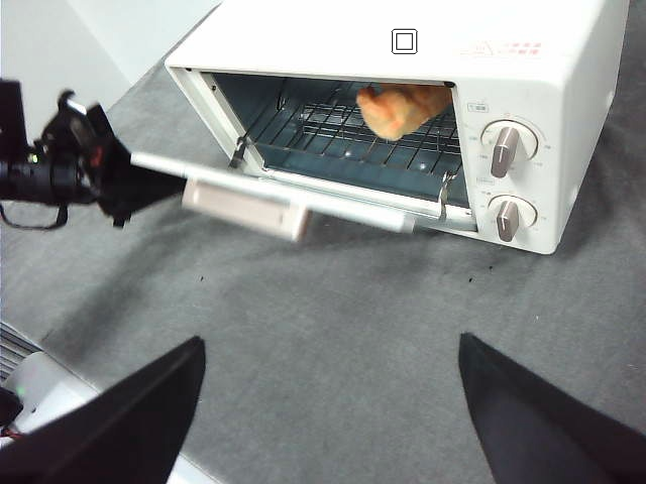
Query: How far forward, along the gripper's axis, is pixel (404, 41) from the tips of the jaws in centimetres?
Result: 24.8 cm
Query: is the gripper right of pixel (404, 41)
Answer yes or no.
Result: no
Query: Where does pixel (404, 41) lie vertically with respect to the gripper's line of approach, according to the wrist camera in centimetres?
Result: up by 8.7 cm
